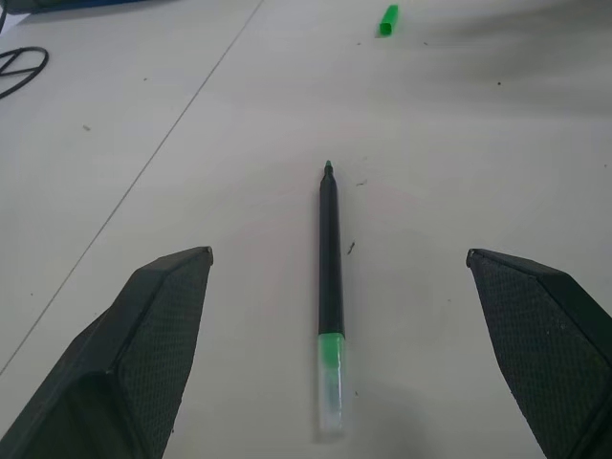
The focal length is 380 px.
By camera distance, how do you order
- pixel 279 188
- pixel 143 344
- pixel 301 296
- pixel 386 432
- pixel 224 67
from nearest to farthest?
pixel 143 344 → pixel 386 432 → pixel 301 296 → pixel 279 188 → pixel 224 67

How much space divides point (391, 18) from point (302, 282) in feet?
0.769

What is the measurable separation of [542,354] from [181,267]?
7.5 centimetres

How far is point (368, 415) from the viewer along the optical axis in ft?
0.432

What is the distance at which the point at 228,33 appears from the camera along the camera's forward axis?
37.0cm

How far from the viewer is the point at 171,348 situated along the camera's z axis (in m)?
0.074

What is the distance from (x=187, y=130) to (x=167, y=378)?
237mm

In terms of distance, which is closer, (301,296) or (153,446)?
(153,446)

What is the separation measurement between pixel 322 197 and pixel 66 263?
157mm

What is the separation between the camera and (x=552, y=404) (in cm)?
7.0

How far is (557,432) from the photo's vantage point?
6.8 centimetres

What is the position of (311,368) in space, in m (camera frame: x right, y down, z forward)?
(0.002, 0.052, 0.147)

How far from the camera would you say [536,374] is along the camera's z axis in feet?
0.242

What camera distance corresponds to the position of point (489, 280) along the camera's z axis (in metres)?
0.093

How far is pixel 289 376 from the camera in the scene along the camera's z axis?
0.146 metres

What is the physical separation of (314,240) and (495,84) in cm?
15.2

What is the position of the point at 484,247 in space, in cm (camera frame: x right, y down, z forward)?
(7.4, 0.6, 15.9)

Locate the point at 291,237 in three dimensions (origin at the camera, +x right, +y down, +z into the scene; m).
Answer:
(-0.008, 0.002, 0.190)

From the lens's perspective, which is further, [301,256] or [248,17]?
[248,17]

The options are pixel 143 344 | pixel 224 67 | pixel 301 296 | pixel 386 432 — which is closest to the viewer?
pixel 143 344

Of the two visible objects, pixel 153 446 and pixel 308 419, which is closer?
pixel 153 446

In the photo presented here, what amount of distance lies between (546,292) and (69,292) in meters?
0.224

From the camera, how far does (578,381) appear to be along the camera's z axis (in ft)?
0.207
